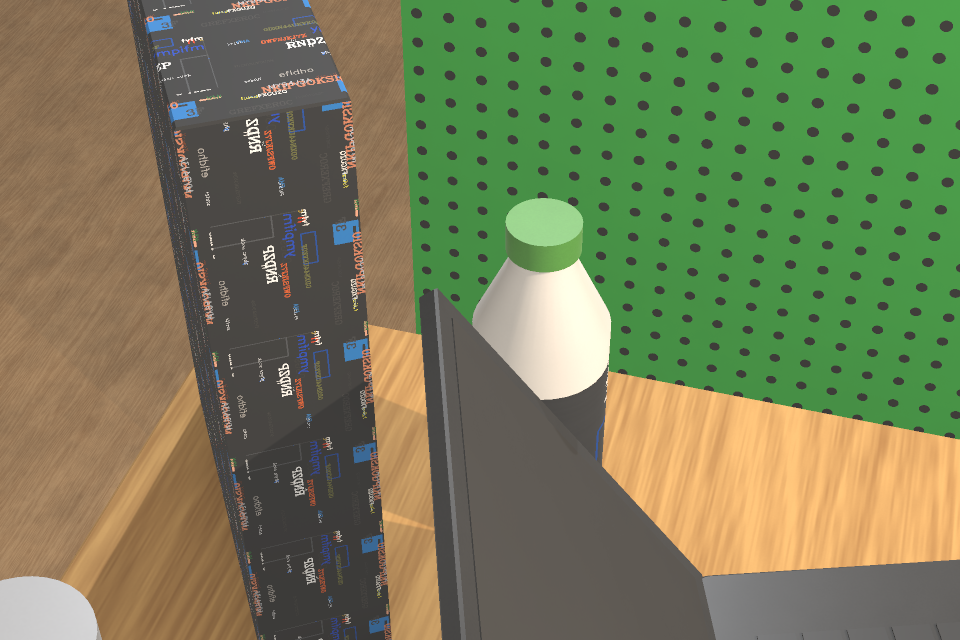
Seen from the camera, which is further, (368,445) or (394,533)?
(394,533)

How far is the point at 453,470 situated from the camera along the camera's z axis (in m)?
0.477

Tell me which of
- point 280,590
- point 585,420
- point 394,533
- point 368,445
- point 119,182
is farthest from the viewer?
point 119,182

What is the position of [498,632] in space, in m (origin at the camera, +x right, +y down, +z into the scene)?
(0.005, 0.092, 0.448)

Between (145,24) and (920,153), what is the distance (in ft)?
2.128

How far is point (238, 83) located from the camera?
0.458m

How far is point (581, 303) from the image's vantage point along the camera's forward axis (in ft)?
1.972

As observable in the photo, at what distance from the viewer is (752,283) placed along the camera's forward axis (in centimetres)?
111.0

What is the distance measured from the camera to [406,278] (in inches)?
82.83

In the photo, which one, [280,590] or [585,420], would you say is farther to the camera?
[585,420]

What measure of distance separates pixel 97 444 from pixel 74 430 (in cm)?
4.1

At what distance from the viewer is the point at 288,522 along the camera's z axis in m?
0.565

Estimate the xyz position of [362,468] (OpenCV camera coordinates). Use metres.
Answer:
(-0.043, 0.054, 0.558)

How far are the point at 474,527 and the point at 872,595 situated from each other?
255 millimetres

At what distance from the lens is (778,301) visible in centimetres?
111.4

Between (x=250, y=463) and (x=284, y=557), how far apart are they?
0.055 meters

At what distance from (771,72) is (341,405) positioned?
0.550 metres

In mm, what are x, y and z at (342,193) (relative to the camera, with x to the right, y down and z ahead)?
(-43, -39, 474)

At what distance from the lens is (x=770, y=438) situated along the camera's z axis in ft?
2.417

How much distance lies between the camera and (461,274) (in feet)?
3.890

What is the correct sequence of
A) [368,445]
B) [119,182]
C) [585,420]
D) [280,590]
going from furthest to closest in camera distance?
1. [119,182]
2. [585,420]
3. [280,590]
4. [368,445]

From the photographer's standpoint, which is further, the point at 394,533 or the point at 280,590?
the point at 394,533

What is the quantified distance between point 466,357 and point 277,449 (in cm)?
7.5
